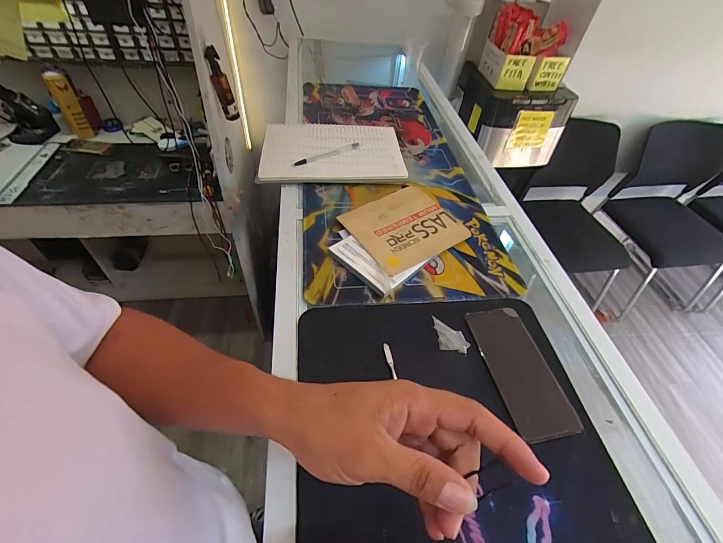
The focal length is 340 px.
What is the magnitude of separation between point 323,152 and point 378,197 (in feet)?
0.528

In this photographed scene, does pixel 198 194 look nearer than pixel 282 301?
No

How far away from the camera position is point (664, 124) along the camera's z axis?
1.535m

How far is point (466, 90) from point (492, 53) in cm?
12.9

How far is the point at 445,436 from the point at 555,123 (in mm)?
1194

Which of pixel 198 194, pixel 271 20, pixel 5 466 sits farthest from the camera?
pixel 271 20

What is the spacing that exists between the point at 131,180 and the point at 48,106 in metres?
0.518

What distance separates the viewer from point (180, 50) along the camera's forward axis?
1.082 metres

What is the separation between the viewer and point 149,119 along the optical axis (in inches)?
47.31

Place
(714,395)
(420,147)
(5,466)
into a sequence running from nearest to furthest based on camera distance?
1. (5,466)
2. (420,147)
3. (714,395)

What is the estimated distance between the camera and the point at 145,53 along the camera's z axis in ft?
3.511

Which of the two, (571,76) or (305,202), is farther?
(571,76)

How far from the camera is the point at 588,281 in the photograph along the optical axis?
5.272 feet

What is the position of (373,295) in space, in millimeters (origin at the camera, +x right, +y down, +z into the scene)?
(15, 30, 435)

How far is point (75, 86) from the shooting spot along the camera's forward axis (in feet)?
3.807

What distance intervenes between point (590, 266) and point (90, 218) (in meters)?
1.826

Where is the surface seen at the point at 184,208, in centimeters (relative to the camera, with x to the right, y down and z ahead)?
(-52.1, -18.6, 99.7)

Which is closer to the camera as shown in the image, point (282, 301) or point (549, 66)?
point (282, 301)

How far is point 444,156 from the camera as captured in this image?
0.678 m

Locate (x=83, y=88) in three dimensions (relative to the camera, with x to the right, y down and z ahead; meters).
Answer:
(-0.961, -0.631, 1.170)

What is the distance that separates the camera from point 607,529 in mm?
288

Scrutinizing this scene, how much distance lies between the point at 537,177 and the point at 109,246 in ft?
6.656

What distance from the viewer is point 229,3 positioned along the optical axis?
119.8cm
